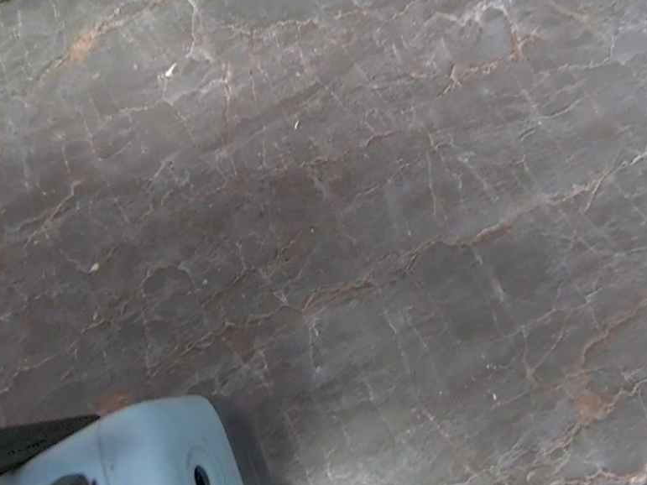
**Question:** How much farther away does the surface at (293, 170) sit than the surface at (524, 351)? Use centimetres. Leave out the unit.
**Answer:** 3.9

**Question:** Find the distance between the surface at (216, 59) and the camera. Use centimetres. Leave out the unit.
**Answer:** 28.1

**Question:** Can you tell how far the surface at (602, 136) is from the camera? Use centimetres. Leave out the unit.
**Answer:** 22.9

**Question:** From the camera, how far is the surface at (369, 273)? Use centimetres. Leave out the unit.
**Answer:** 23.9

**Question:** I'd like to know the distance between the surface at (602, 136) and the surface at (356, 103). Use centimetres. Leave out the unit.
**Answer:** 10.9

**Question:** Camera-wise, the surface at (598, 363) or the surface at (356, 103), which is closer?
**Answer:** surface at (598, 363)

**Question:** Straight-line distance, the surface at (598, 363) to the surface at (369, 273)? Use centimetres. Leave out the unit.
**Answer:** 9.5

